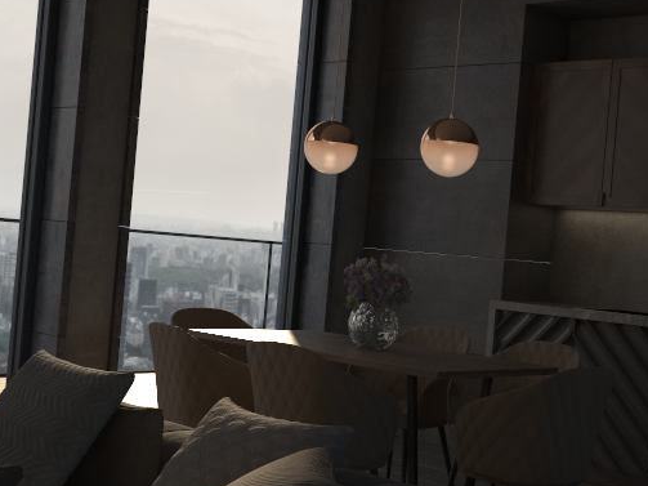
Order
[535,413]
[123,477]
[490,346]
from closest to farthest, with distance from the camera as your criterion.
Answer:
[123,477], [535,413], [490,346]

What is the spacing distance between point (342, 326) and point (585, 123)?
2.13m

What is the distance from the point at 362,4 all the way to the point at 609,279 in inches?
96.1

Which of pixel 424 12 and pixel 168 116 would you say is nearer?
pixel 168 116

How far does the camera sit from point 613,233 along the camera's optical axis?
6828 millimetres

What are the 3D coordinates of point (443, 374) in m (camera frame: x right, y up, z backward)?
(0.44, -0.48, -4.11)

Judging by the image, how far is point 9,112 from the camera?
20.3 ft

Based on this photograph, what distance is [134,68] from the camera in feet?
20.9

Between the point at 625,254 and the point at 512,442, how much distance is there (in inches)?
121

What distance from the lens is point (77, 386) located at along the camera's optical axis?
3.37 meters

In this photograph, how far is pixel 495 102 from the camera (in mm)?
6945

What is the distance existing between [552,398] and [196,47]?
12.6 ft

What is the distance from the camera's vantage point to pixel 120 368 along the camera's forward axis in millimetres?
6745

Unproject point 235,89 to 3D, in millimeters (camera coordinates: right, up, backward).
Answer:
(-546, 955, -7201)

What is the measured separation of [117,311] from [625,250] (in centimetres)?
299

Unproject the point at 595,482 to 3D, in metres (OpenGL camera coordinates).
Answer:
(1.50, -1.33, -6.17)

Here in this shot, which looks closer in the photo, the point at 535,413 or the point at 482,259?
the point at 535,413

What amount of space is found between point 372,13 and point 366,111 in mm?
655

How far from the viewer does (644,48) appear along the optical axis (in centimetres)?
675

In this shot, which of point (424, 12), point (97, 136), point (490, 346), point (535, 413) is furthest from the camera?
point (424, 12)

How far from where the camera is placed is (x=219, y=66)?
7.11 metres

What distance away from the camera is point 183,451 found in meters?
3.04

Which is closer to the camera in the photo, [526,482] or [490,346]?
[526,482]
